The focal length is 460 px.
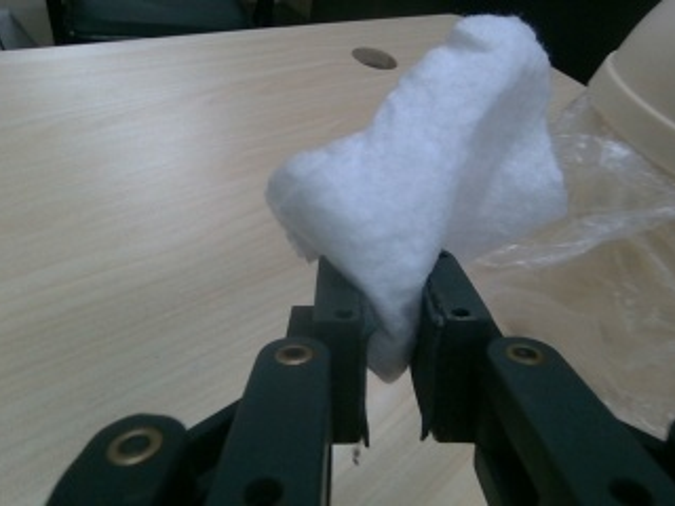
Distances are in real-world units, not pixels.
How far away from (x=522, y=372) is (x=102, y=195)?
10.18 inches

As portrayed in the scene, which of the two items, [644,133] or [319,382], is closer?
[319,382]

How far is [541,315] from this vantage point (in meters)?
0.229

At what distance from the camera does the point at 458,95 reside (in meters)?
0.089

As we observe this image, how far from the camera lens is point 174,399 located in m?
0.192

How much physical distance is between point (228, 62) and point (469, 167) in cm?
36.3

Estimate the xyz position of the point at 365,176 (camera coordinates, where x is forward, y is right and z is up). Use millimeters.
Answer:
(89, 6, 15)

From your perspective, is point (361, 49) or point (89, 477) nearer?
point (89, 477)

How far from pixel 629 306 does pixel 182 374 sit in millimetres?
195

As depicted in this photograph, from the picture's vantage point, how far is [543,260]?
18.3 centimetres

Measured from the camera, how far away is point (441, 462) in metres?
0.198

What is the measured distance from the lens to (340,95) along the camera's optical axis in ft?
1.330

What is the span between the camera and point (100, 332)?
205 millimetres

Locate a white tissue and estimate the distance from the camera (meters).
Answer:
(431, 180), 0.089 meters

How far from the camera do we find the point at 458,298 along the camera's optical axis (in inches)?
3.27

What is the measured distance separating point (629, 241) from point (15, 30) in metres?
1.732

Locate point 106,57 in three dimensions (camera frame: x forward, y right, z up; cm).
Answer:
(36.4, -18.4, 15.6)

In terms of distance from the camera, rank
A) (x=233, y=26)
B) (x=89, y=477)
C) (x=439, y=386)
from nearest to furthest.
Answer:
(x=89, y=477) → (x=439, y=386) → (x=233, y=26)
